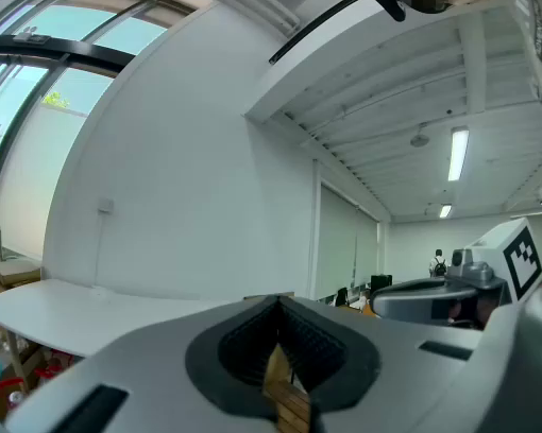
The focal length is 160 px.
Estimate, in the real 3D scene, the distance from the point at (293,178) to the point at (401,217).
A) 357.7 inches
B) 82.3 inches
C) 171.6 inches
C

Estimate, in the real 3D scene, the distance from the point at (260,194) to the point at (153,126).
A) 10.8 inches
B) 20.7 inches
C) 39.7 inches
C

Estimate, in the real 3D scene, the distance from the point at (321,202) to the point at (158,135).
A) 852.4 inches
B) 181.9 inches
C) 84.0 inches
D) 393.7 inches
C

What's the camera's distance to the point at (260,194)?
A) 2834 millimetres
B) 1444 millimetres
B

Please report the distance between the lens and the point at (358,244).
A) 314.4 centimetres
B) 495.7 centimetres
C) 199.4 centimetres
A

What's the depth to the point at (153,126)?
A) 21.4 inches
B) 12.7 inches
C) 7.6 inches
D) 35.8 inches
D

